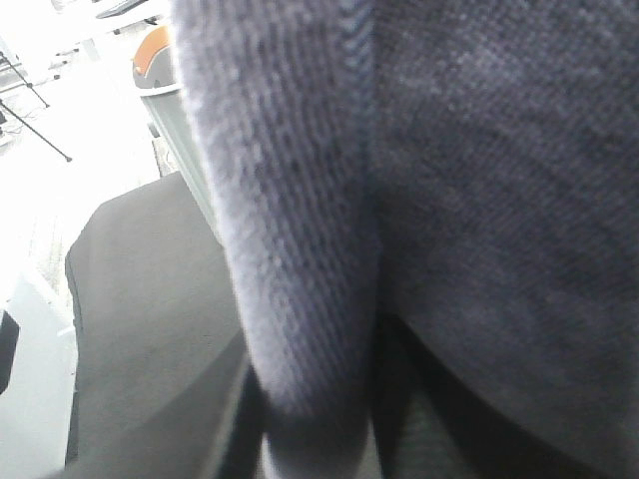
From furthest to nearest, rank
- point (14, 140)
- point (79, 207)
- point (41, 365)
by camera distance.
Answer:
point (14, 140), point (79, 207), point (41, 365)

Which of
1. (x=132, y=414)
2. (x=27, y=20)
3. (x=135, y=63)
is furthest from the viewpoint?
(x=27, y=20)

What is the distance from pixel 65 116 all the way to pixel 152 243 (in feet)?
8.988

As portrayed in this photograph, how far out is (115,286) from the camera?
1.757 feet

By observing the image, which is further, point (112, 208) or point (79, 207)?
point (79, 207)

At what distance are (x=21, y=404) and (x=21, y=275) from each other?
0.916ft

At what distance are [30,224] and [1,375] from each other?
1803 millimetres

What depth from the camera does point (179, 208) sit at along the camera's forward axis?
2.069ft

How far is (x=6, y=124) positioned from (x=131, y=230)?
3025 millimetres

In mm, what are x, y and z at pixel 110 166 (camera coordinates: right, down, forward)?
(-933, -250, 2241)

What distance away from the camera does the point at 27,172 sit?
2.407 meters

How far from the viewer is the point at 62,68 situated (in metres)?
3.763

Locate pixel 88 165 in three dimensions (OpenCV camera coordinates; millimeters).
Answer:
(-1061, -262, 2308)

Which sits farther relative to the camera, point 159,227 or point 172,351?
point 159,227

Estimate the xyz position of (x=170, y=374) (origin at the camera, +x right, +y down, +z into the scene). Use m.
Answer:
(-0.125, 0.127, 0.419)

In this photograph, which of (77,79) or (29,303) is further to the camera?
(77,79)

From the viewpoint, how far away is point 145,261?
1.827ft

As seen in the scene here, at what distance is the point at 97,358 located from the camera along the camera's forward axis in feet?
1.499

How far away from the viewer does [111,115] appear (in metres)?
2.743

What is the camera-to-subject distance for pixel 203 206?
1.622 ft

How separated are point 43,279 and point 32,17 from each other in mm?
2830

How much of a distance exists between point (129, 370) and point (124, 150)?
6.875 ft

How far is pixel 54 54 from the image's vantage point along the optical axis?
3.668 metres
